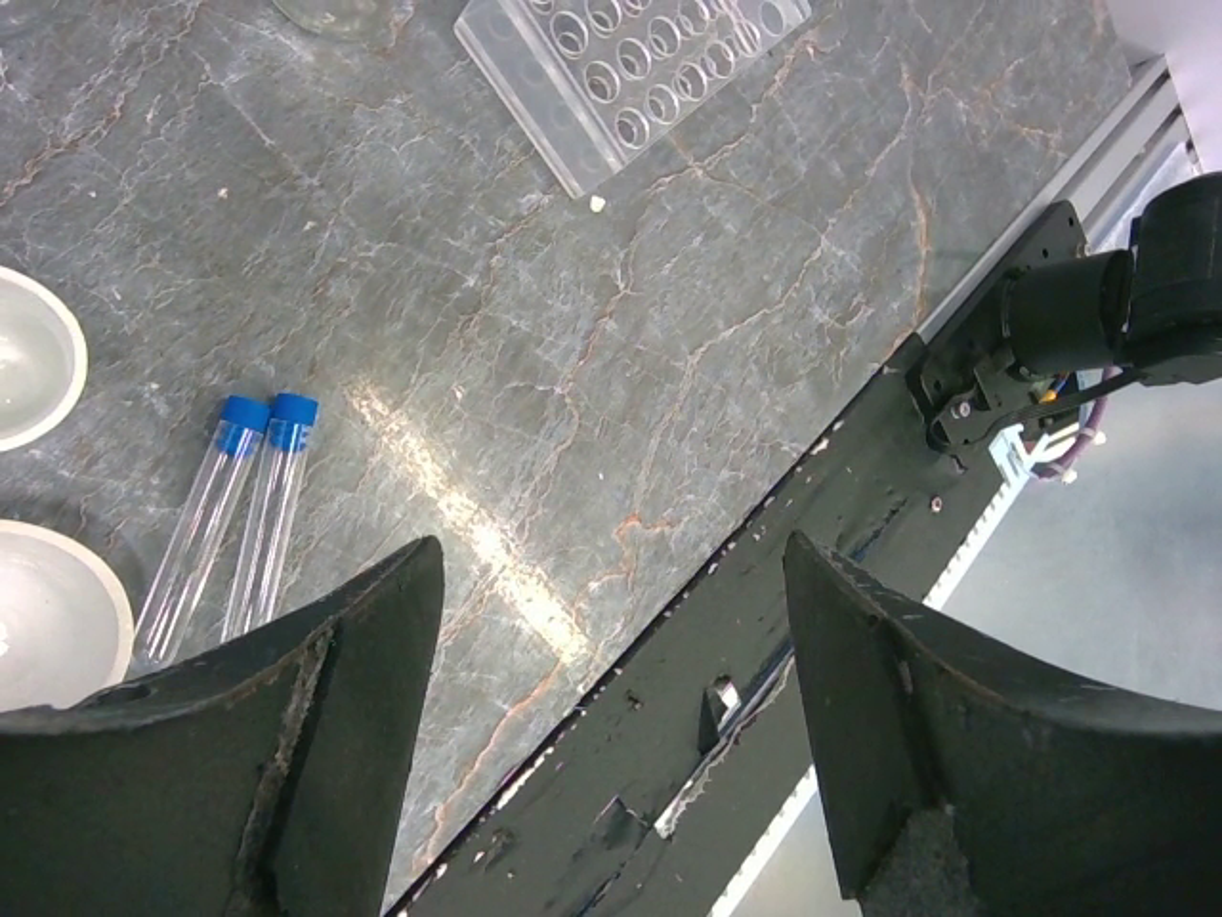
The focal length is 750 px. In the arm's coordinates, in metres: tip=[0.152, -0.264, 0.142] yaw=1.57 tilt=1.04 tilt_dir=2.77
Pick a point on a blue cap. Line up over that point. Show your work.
Blue cap: at (294, 409)
Where the gripper would land: (421, 535)
Error right in the image ~ -0.044 m
Error up in the image ~ 0.040 m
Image right, in the arm's axes = (cos(yaw), sin(yaw)) = (cos(1.57), sin(1.57)) = (0.001, 1.000)
Image up, in the arm's axes = (-sin(yaw), cos(yaw)) = (-1.000, 0.001)
Move = error right * image right + error up * image up = -0.044 * (0.001, 1.000) + 0.040 * (-1.000, 0.001) = (-0.040, -0.044) m
Target = tip + move = (0.152, -0.264) + (-0.040, -0.044) = (0.112, -0.308) m
Distance to move = sqrt((-0.040)**2 + (-0.044)**2) = 0.059 m
Lined up already (within 0.02 m)? 0.059 >= 0.02, so no
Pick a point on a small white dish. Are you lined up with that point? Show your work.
Small white dish: at (44, 358)
Where the gripper would land: (421, 535)
Error right in the image ~ -0.106 m
Error up in the image ~ 0.050 m
Image right, in the arm's axes = (cos(yaw), sin(yaw)) = (cos(1.57), sin(1.57)) = (0.001, 1.000)
Image up, in the arm's axes = (-sin(yaw), cos(yaw)) = (-1.000, 0.001)
Move = error right * image right + error up * image up = -0.106 * (0.001, 1.000) + 0.050 * (-1.000, 0.001) = (-0.050, -0.106) m
Target = tip + move = (0.152, -0.264) + (-0.050, -0.106) = (0.102, -0.370) m
Distance to move = sqrt((-0.050)**2 + (-0.106)**2) = 0.117 m
Lined up (within 0.02 m)? 0.117 >= 0.02, so no
